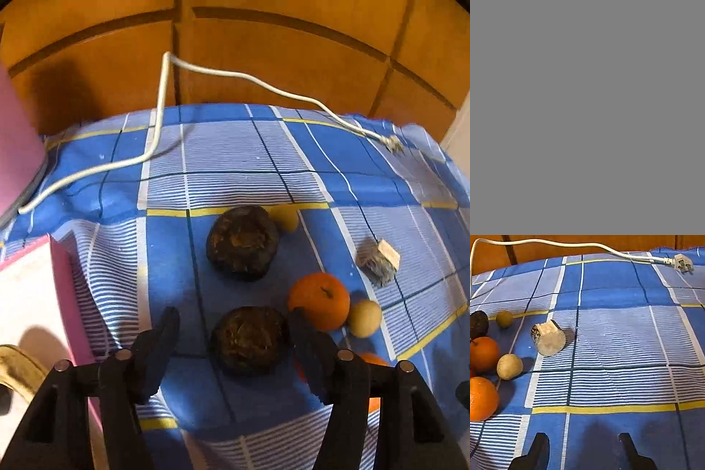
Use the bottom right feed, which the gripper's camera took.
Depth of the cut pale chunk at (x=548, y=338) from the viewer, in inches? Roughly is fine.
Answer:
8 in from the camera.
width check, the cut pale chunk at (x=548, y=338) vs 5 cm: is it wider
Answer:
no
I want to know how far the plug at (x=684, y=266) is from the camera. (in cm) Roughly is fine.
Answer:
Around 32 cm.
